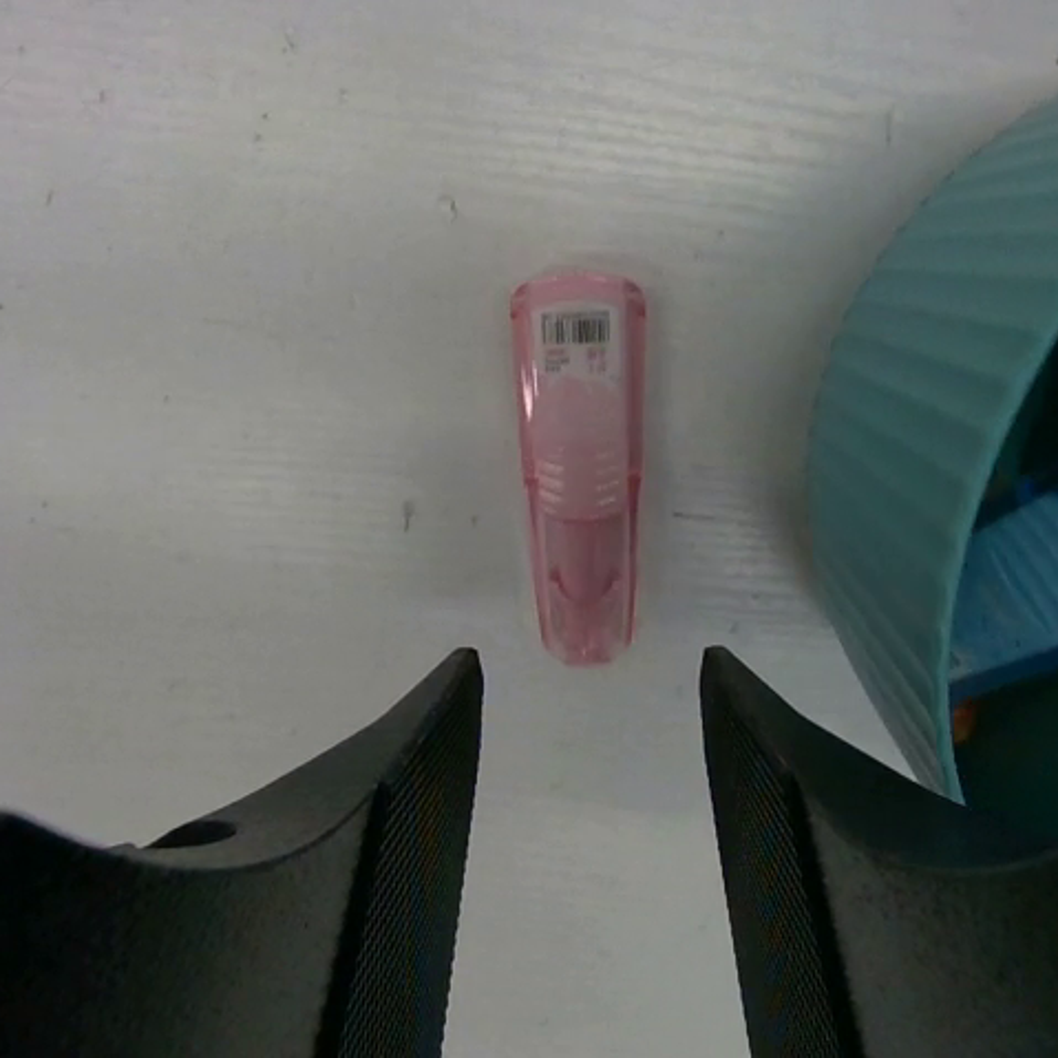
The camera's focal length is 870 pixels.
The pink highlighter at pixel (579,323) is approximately 2.5 cm in width.
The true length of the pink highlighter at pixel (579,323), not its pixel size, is 8.5 cm.
